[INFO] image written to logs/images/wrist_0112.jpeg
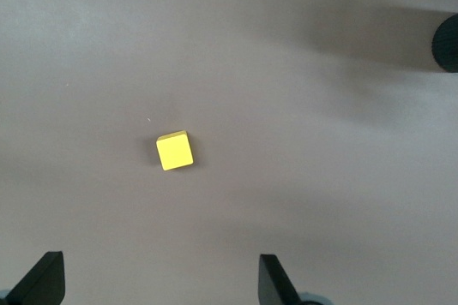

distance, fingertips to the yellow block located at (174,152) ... 36.6 centimetres
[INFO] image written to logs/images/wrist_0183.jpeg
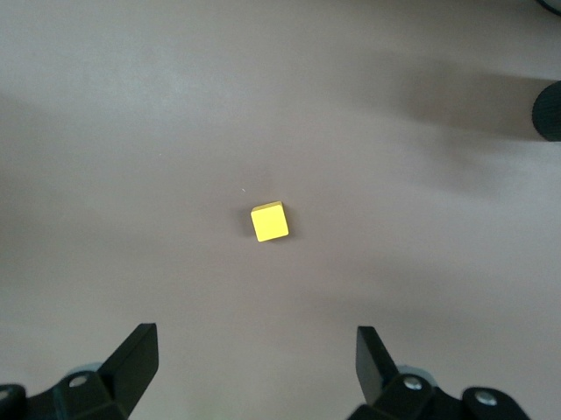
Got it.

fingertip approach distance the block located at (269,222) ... 36.7 centimetres
